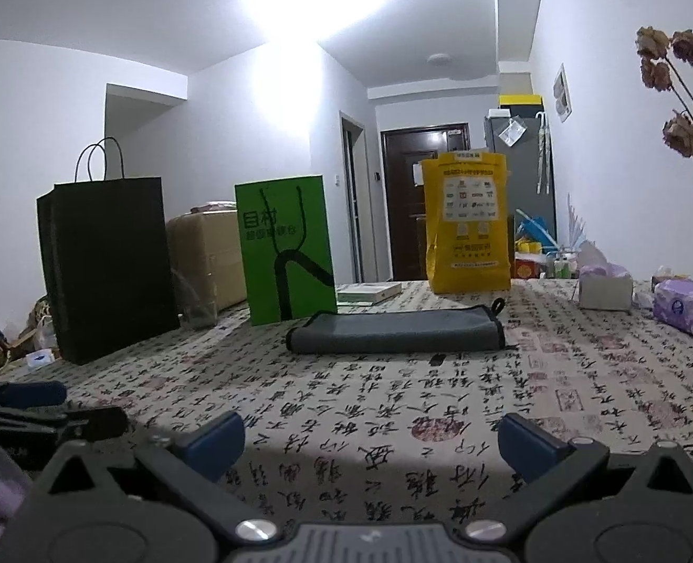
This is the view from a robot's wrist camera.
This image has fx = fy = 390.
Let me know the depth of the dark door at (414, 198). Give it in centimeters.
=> I'd estimate 505.9 centimeters.
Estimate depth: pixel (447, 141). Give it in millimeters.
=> Looks like 4810 millimeters.
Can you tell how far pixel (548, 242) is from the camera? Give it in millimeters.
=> It's about 2562 millimeters away.
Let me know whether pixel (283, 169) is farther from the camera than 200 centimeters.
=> Yep.
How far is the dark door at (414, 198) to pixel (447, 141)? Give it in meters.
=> Looks like 0.893 meters.
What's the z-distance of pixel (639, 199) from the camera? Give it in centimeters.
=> That's 114.0 centimeters.
